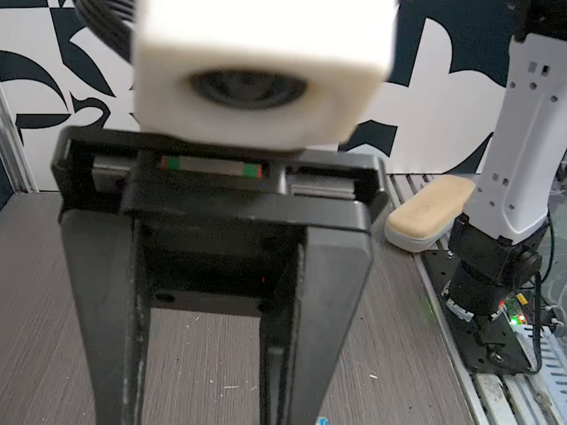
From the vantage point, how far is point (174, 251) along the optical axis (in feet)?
0.426

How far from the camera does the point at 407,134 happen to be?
822 mm

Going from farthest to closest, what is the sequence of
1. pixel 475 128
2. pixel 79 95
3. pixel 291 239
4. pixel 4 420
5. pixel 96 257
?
pixel 475 128
pixel 79 95
pixel 4 420
pixel 291 239
pixel 96 257

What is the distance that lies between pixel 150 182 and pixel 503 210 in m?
0.449

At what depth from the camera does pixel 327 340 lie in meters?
0.113

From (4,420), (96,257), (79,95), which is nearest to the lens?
(96,257)

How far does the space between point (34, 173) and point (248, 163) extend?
0.832 meters

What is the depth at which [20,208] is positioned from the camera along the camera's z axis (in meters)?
0.717

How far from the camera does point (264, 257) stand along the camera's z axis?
13.6 cm

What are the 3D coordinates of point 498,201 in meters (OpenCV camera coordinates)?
(0.214, -0.007, 0.486)

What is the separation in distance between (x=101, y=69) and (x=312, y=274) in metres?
0.713

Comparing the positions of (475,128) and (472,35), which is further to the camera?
(475,128)

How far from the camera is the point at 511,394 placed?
1.691 feet

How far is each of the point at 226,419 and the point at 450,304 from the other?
33.2 centimetres

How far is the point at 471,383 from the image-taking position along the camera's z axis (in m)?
0.523

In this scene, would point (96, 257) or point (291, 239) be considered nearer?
point (96, 257)

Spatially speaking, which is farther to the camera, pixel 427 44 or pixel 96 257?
pixel 427 44

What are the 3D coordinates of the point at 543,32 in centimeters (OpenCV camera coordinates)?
(19.9, -13.0, 39.5)

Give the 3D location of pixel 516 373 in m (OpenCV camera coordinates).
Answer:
(0.265, 0.179, 0.533)

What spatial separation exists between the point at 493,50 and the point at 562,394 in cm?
48.6

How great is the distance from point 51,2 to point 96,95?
146 mm

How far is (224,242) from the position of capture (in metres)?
0.127

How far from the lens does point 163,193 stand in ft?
0.381
